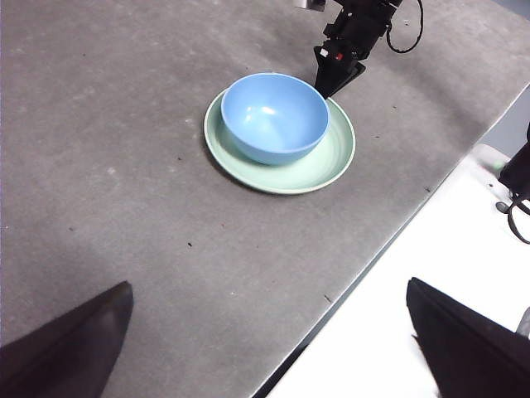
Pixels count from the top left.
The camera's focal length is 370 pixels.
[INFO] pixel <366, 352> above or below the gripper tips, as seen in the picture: below
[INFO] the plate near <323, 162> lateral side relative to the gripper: right
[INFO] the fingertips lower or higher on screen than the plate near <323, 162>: lower
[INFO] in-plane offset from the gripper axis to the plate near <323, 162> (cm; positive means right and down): 6.9, 5.8
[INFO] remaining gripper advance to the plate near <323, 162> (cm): 38.3
